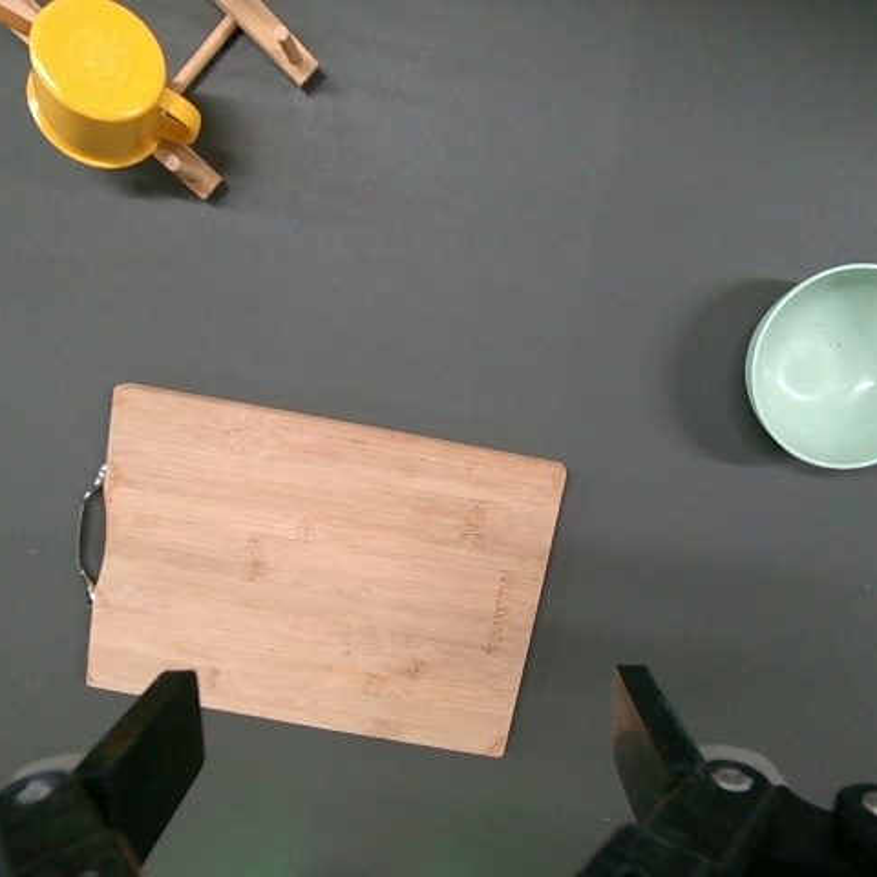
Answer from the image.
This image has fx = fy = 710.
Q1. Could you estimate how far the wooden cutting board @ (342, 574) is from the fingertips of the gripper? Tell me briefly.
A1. The gap from the gripper tips to the wooden cutting board @ (342, 574) is around 15 in.

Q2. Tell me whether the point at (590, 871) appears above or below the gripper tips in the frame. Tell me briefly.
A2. In the frame, the point at (590, 871) is below the gripper tips.

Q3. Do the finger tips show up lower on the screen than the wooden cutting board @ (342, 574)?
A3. Yes.

